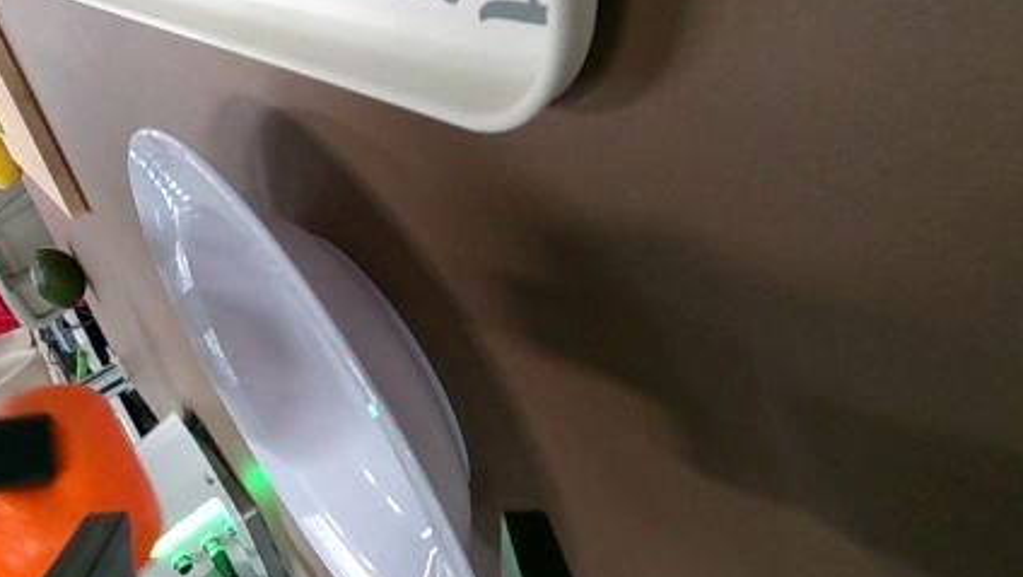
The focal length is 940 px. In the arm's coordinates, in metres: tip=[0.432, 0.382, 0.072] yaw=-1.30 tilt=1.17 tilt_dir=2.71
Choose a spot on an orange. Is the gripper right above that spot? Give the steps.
Orange: pixel (20, 527)
Going straight down, the gripper lands at: (611, 348)
Error right in the picture ≈ -0.111 m
Error up in the picture ≈ -0.153 m
Picture right, in the arm's axes = (cos(yaw), sin(yaw)) = (cos(-1.30), sin(-1.30)) = (0.267, -0.964)
Picture up, in the arm's axes = (-sin(yaw), cos(yaw)) = (0.964, 0.267)
Move = error right * picture right + error up * picture up = -0.111 * (0.267, -0.964) + (-0.153) * (0.964, 0.267) = (-0.177, 0.066) m
Goal = tip + move = (0.432, 0.382) + (-0.177, 0.066) = (0.255, 0.448) m
Distance to move = sqrt((-0.177)^2 + 0.066^2) = 0.189 m
Lined up (within 0.02 m)? 0.189 >= 0.02, so no
